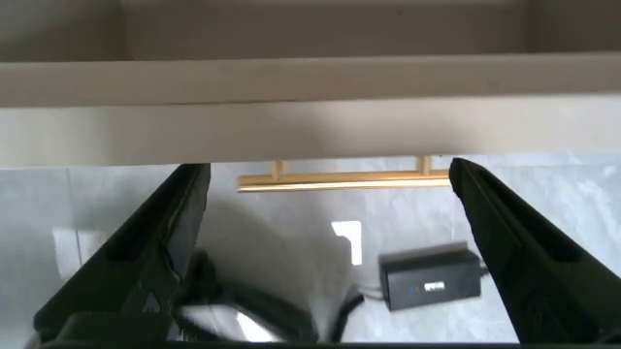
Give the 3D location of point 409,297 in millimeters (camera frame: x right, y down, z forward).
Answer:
(223, 269, 687)

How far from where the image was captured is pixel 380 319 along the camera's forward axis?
28.76 inches

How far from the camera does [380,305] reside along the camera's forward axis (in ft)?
2.376

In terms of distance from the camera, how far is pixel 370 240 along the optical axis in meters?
0.738

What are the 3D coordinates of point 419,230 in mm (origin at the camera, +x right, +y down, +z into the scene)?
(262, 132, 740)

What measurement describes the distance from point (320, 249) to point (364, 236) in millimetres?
106

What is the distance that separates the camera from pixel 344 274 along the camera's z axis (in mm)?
746

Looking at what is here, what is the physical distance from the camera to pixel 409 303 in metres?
0.691

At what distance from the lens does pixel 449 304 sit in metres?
0.728

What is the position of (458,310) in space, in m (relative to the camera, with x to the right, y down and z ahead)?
(0.352, 0.319, 0.733)

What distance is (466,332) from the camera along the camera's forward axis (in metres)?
0.753

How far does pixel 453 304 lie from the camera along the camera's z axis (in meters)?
0.727

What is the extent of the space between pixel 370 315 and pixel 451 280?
0.655ft

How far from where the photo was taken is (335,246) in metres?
0.737
